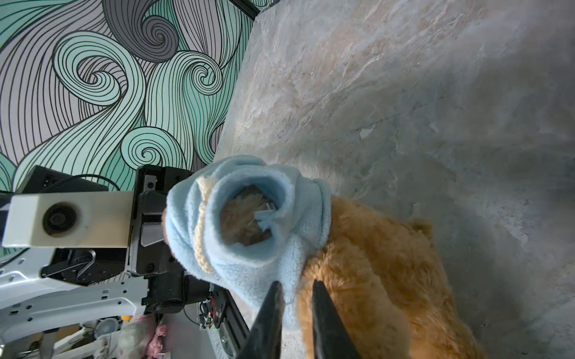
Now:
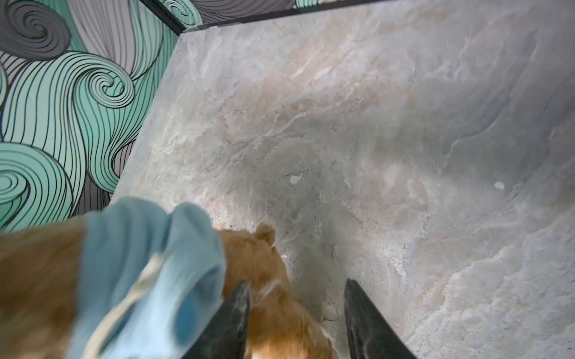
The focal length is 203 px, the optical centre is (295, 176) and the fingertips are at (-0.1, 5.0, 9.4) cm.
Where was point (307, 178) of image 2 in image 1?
[380, 129]
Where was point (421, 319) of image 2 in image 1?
[555, 303]
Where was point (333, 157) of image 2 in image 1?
[415, 99]
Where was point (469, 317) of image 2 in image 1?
out of view
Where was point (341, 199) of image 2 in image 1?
[425, 148]
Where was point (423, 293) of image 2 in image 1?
[560, 267]
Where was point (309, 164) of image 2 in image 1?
[383, 113]
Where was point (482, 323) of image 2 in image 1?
out of view
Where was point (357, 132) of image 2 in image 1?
[451, 60]
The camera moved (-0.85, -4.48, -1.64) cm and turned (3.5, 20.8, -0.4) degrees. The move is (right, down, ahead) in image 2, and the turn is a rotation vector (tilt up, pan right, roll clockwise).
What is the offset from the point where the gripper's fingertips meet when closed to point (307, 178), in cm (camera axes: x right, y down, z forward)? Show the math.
Same point in image 1: (380, 129)
Lens distortion: small, but non-square pixels can throw off triangulation
Depth ≈ 31.9 cm
Right of the camera = (x - centre x) · depth / focal length = (307 - 295) · 31.9 / 203 = 1.9 cm
Down from the camera = (y - centre y) · depth / focal length = (178 - 176) · 31.9 / 203 = 0.3 cm
From the fingertips = (right, down, depth) - fingertips = (1.9, 0.3, 31.9) - (-0.1, 5.0, 9.4) = (2.0, -4.7, 22.5) cm
Between the fingers? no
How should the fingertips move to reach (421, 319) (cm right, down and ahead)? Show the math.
Same point in image 1: (555, 303)
Lens distortion: small, but non-square pixels can throw off triangulation
Depth ≈ 21.8 cm
Right of the camera ≈ 13.5 cm
Down from the camera ≈ 14.5 cm
From the fingertips = (right, down, depth) - fingertips = (13.5, 14.5, 21.8) - (-0.1, 5.0, 9.4) = (13.6, 9.5, 12.4) cm
Between the fingers? no
